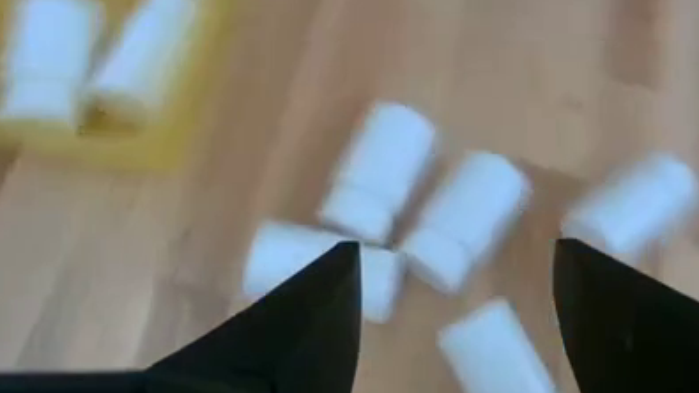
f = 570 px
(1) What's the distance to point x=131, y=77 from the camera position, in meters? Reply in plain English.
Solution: Point x=131, y=77 sits 0.296 meters from the camera.
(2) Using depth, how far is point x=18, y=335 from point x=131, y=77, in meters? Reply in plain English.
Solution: Measured in 3D, the distance from point x=18, y=335 to point x=131, y=77 is 0.137 meters.
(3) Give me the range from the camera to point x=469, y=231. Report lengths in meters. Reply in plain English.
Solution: In this image, the depth of point x=469, y=231 is roughly 0.284 meters.
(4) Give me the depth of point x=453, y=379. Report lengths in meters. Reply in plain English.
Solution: From where the picture was taken, point x=453, y=379 is about 0.302 meters away.
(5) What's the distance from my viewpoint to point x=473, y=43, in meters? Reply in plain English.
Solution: The camera sees point x=473, y=43 at a depth of 0.362 meters.
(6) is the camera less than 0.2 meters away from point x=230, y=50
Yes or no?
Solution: no
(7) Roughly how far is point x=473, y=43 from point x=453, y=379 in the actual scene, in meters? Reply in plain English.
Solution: Measured point to point, point x=473, y=43 and point x=453, y=379 are 0.206 meters apart.
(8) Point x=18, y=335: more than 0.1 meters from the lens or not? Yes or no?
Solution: yes
